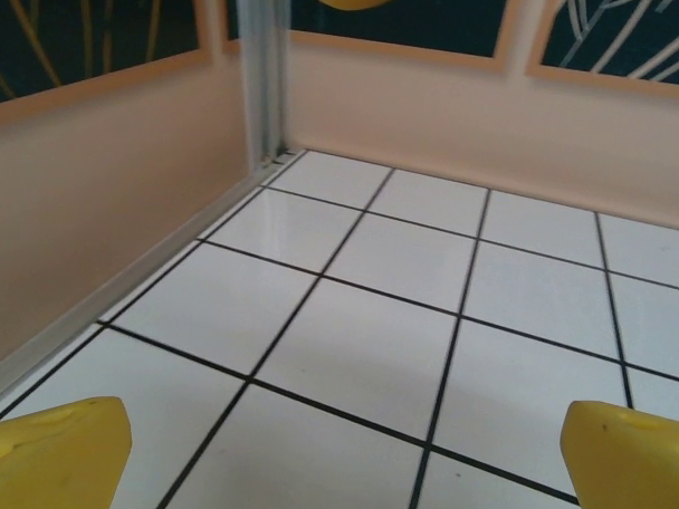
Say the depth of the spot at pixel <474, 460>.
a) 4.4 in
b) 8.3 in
b
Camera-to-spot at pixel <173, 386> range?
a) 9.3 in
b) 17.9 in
a
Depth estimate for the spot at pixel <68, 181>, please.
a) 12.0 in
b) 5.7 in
a
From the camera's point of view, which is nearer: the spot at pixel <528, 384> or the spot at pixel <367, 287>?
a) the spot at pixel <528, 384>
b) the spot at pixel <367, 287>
a
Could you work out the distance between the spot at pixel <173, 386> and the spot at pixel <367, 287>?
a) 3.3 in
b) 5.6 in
b
